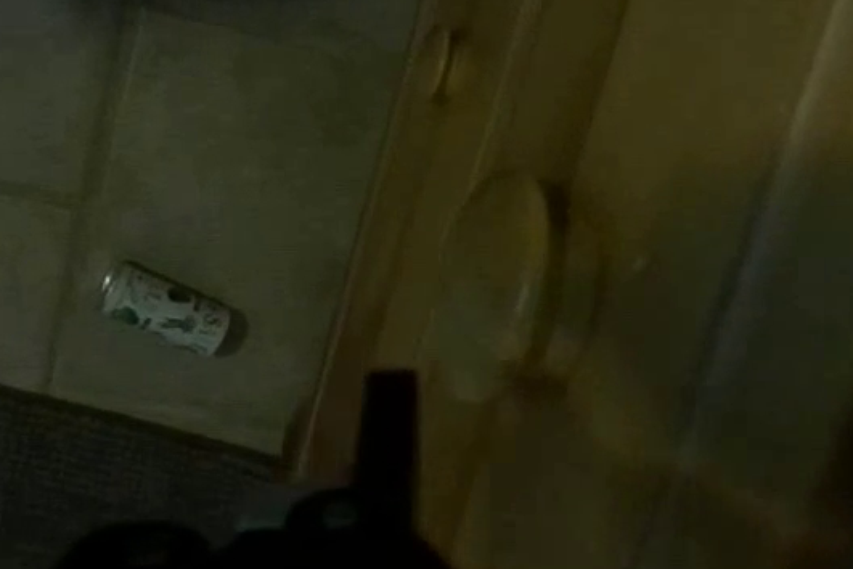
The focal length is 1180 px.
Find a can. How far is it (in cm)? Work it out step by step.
Location: (166, 311)
Opposite edges: (101, 281), (242, 343)
Size in the image = sqrt((242 - 101)^2 + (343 - 281)^2) = 154 px
Real size ≈ 12.3 cm
Distance = focal length * real size / size in the image = 1180 * 12.3 / 154 = 94.2 cm
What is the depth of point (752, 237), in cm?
17.1
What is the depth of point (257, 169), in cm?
91.4
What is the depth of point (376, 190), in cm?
89.9
